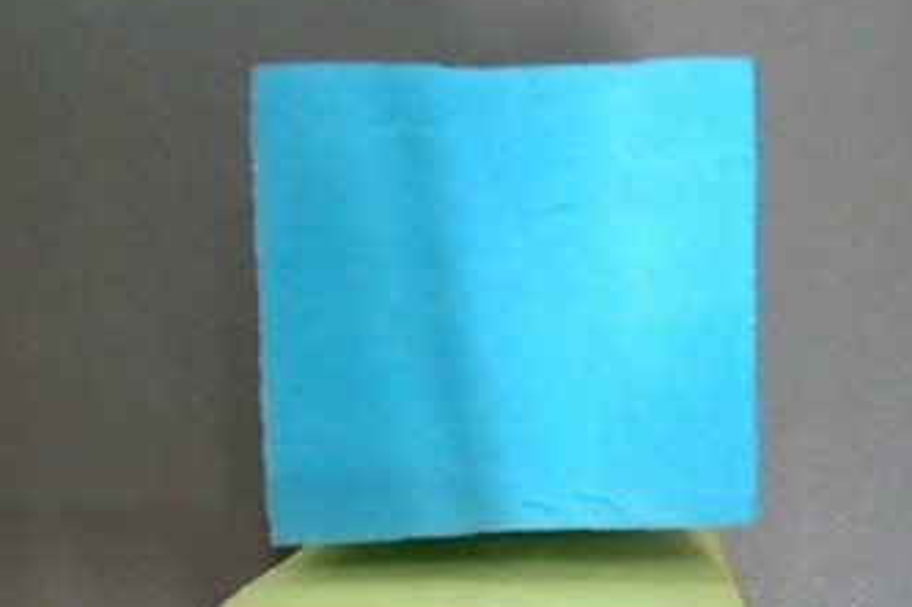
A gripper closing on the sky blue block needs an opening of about 6.1 cm.
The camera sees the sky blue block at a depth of 13.2 cm.
